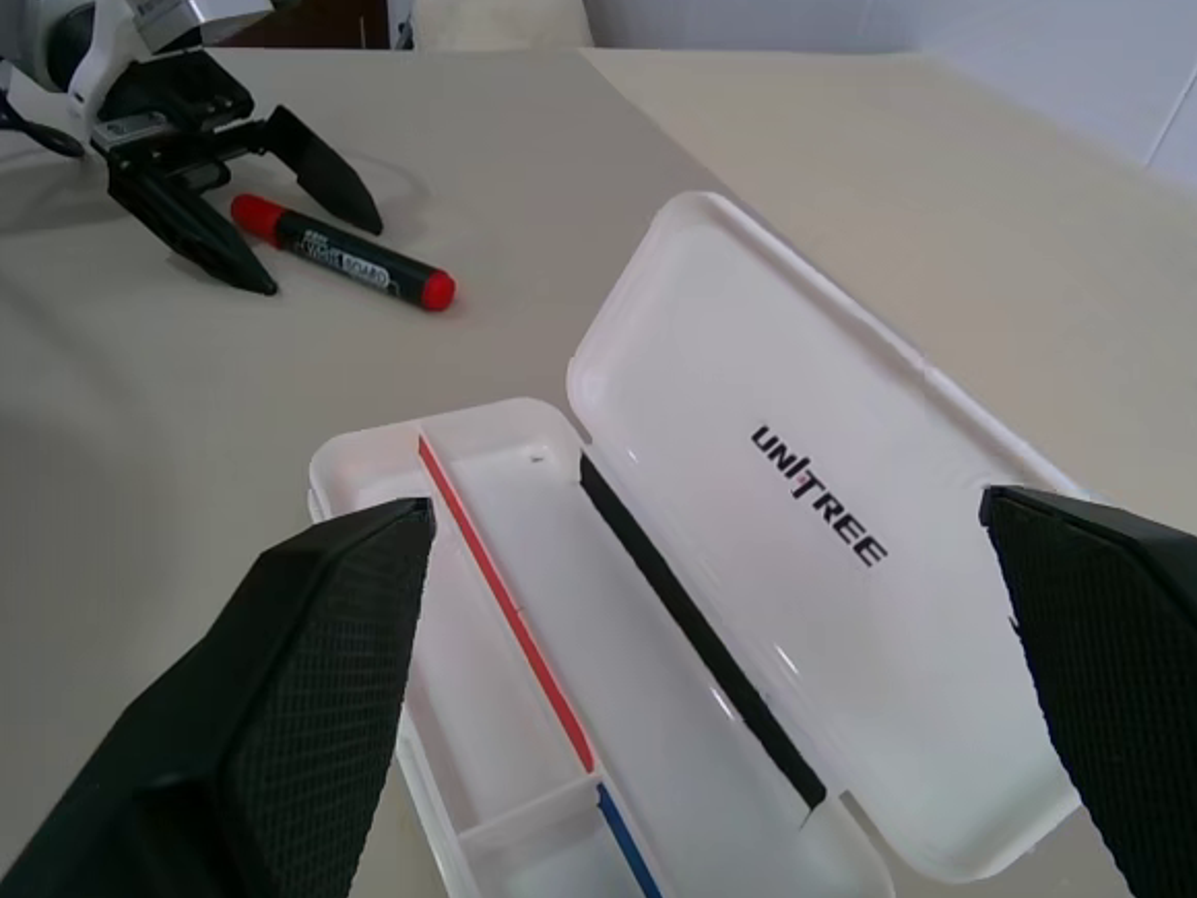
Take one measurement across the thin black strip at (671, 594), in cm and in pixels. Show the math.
Physical span: about 13.7 cm
Edge pixels: (581, 466), (819, 803)
Span in the image = sqrt((819 - 581)^2 + (803 - 466)^2) = 413 px
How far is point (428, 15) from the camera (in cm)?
100.0
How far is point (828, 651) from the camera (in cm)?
23.1
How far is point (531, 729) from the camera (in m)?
0.225
